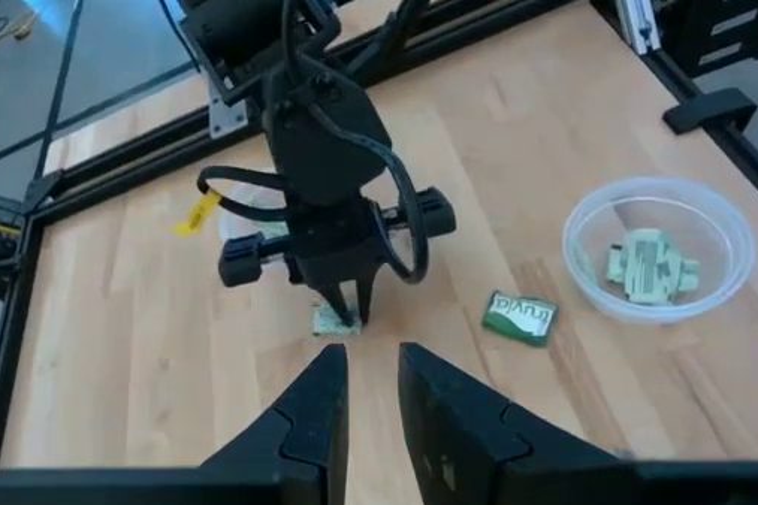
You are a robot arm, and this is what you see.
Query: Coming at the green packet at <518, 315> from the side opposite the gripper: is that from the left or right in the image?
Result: right
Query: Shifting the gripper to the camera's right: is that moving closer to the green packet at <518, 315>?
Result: yes
